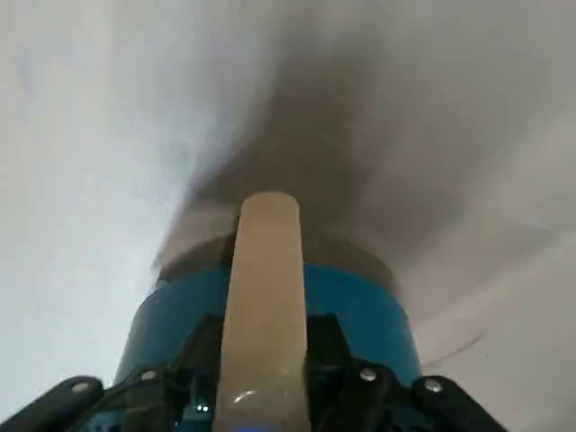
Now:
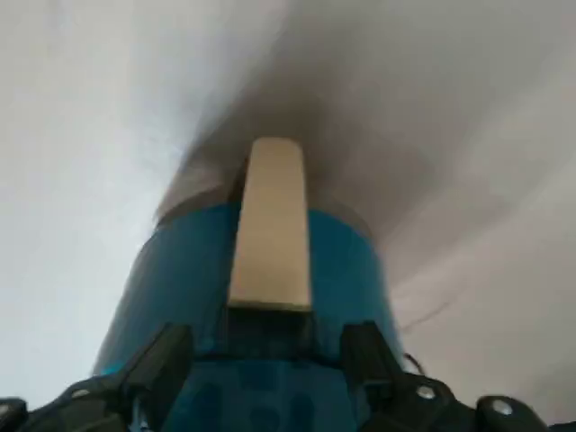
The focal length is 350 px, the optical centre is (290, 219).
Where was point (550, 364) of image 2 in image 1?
out of view
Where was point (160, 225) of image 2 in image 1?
[160, 280]
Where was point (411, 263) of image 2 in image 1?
[436, 303]
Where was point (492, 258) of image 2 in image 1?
[528, 295]
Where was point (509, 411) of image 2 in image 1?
on the gripper
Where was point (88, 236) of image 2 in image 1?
[83, 291]
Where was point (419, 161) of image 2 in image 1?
[443, 201]
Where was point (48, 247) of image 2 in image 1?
[42, 302]
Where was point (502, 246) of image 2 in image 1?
[539, 282]
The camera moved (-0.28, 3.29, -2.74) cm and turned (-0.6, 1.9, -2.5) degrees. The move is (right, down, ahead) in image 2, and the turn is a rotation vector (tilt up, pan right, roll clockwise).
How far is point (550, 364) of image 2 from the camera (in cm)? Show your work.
Same point in image 1: out of view, so can't triangulate
Depth ≈ 47.6 cm
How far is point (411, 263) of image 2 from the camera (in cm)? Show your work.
Same point in image 1: (436, 303)
Lens distortion: small
With the camera's turn undone = (436, 303) rotated by (0.6, -1.9, 2.5) degrees = (419, 304)
Parallax in y = 304 − 263 = 41 px
Pixels from centre = 304 − 219 = 85 px
Depth = (focal length × move down − pixels from centre × move ahead) / parallax = (350 × 3.29 − 85 × (-2.74)) / 41 = (1151.5 − (-232.9)) / 41 = 1384.4 / 41 = 33.8 cm
